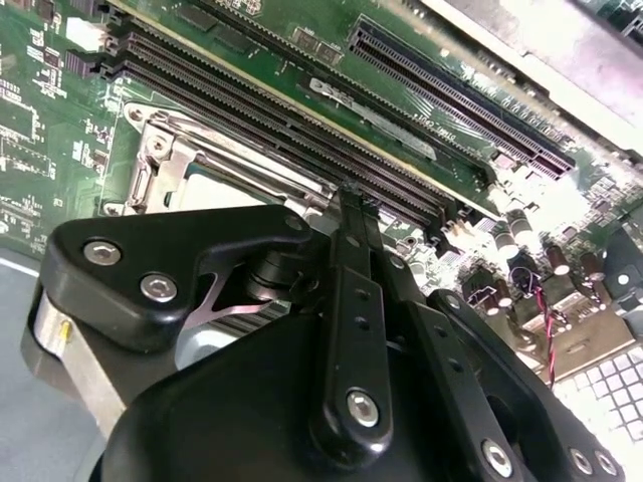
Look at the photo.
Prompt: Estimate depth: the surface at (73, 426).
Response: I'd estimate 18.1 cm.

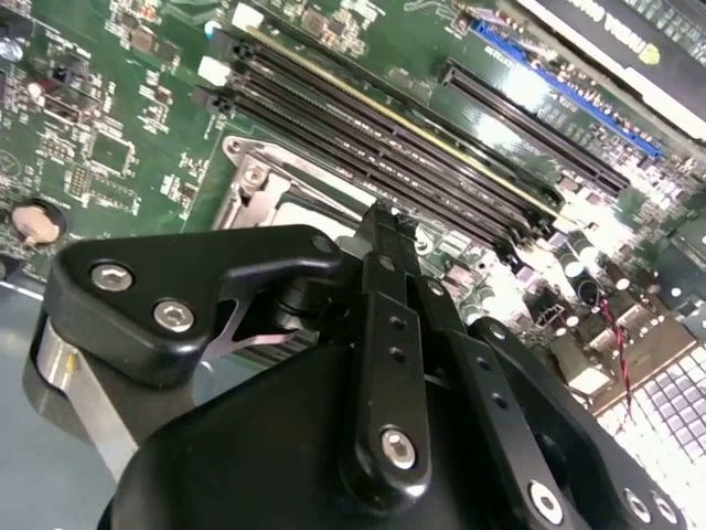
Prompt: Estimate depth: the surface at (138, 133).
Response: I'd estimate 18.0 cm.

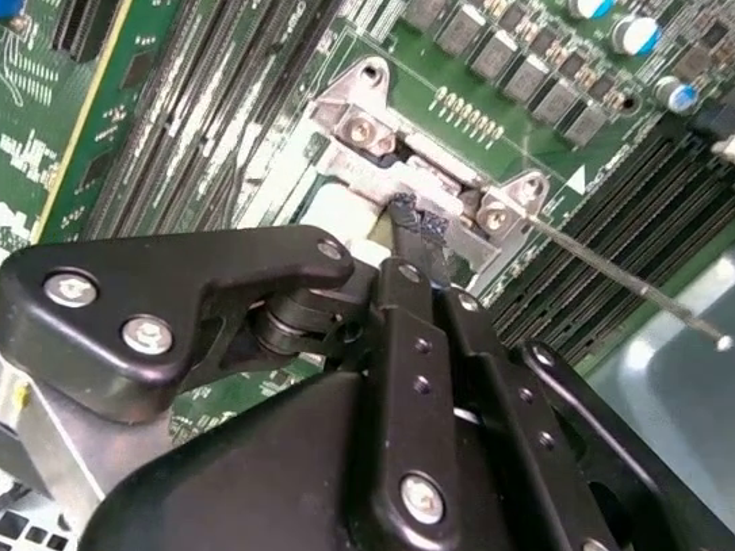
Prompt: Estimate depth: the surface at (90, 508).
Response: I'd estimate 6.1 cm.

